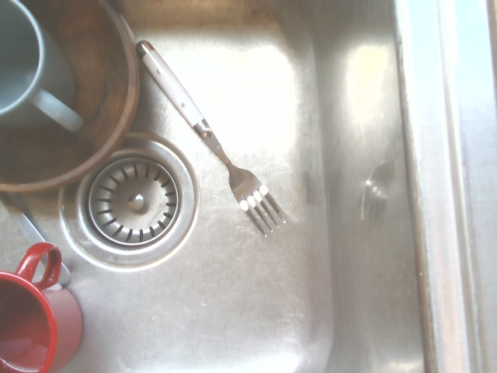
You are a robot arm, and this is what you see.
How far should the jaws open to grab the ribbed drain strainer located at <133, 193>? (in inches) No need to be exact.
3 in.
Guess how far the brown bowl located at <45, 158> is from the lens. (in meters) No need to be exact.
0.40 m.
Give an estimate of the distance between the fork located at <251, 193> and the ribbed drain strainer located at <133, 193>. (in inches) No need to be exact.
4 in.
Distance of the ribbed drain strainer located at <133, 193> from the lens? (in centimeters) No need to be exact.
42 cm.
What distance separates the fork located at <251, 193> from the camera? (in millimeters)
406 mm.
